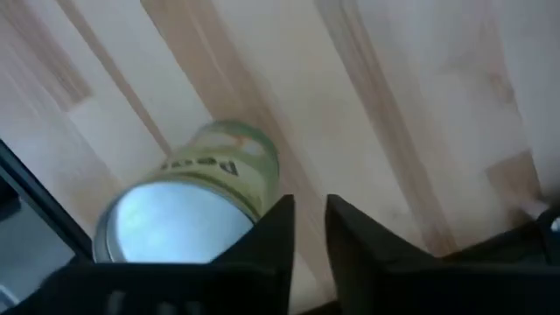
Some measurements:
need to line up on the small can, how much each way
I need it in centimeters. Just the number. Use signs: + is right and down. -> [-4.9, 0.1]
